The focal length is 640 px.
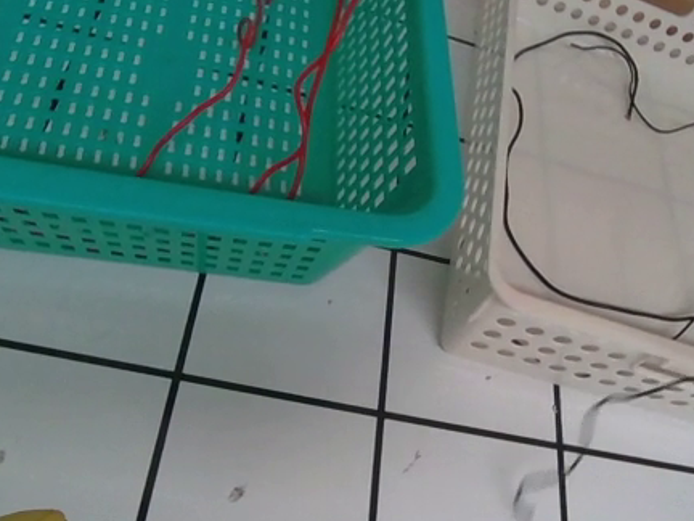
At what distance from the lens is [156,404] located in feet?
0.939

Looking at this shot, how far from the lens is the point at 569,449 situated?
1.067 ft

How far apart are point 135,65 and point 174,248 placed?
15.4cm

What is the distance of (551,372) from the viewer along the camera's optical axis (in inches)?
13.01

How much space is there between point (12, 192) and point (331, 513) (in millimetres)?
182

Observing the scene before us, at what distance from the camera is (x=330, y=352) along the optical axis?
321mm

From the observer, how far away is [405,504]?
0.949 feet

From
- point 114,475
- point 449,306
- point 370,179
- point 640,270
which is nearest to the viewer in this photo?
point 114,475

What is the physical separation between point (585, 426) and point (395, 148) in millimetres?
182

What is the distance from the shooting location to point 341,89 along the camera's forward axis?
392 millimetres

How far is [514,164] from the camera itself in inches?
16.70

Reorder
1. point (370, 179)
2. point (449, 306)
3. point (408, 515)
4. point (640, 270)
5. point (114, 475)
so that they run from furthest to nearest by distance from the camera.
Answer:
point (640, 270)
point (449, 306)
point (370, 179)
point (408, 515)
point (114, 475)

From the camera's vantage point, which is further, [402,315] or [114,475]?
[402,315]

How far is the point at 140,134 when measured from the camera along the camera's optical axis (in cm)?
35.9

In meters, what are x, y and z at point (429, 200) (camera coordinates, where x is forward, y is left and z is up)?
(0.251, -0.033, 0.023)

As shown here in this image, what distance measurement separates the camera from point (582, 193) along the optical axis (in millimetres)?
426

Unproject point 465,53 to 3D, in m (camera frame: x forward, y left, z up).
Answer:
(0.472, -0.087, 0.150)

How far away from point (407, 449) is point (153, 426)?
0.119 m

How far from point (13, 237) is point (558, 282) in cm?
29.1

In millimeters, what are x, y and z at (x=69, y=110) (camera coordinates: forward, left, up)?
(359, 151, 81)

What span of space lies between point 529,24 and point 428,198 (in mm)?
318

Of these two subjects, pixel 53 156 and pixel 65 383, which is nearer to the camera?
pixel 65 383
